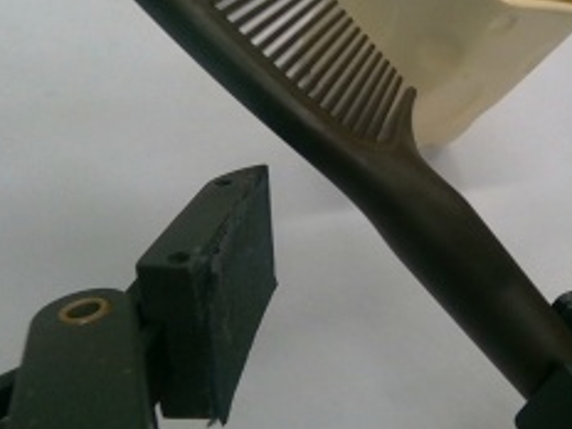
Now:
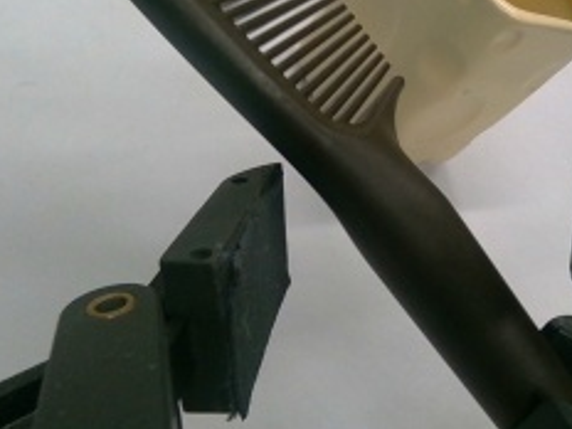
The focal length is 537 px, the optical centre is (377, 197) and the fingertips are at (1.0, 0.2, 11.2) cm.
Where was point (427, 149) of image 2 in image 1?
[431, 132]
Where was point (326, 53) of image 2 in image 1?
[332, 57]
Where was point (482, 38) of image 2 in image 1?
[478, 24]
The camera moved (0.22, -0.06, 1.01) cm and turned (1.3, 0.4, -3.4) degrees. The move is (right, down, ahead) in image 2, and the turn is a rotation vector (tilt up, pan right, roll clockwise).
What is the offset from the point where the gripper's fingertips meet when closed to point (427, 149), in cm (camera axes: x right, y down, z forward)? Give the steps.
Match in image 1: (431, 132)
Lens distortion: small
Without the rotation = (431, 132) rotated by (-1.3, -0.4, 3.4) degrees = (430, 148)
Shift in x = 430 - 427 = 3 px, too small to triangulate
Depth by eye ≈ 26.0 cm
Right of the camera = (x - centre x) · depth / focal length = (427 - 377) · 26.0 / 537 = 2.4 cm
Down from the camera = (y - centre y) · depth / focal length = (149 - 197) · 26.0 / 537 = -2.3 cm
Offset = (right, down, depth) - fingertips = (2.4, -2.3, 26.0) - (1.0, 0.2, 11.2) = (1.4, -2.5, 14.8) cm
Is that point where the fingertips would close? no
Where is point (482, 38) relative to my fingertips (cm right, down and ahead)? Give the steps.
Match in image 1: (478, 24)
Lens distortion: small
Without the rotation = (478, 24) rotated by (-1.3, -0.4, 3.4) degrees = (483, 44)
Shift in y = 44 - 38 = 6 px, too small to triangulate
Depth by eye ≈ 18.8 cm
Right of the camera = (x - centre x) · depth / focal length = (482 - 377) · 18.8 / 537 = 3.7 cm
Down from the camera = (y - centre y) · depth / focal length = (38 - 197) · 18.8 / 537 = -5.6 cm
Offset = (right, down, depth) - fingertips = (3.7, -5.6, 18.8) - (1.0, 0.2, 11.2) = (2.7, -5.8, 7.6) cm
Is that point where the fingertips would close? no
